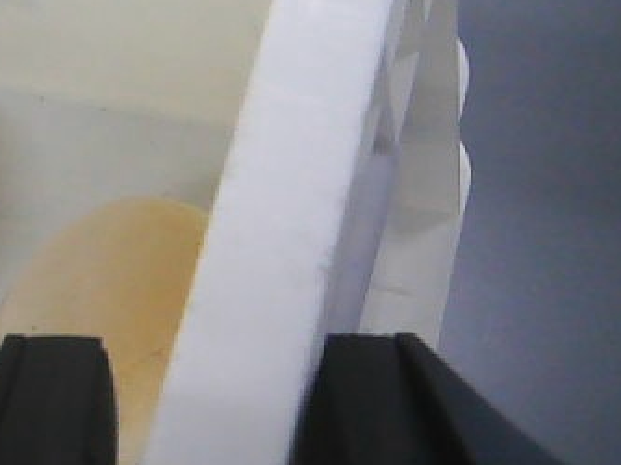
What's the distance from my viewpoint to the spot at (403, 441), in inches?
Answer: 4
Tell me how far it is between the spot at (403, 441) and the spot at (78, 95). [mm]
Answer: 279
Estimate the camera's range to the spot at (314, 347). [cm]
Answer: 10
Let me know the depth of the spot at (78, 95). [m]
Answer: 0.35
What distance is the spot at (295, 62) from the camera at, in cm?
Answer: 10
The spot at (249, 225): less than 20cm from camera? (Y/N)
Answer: Y
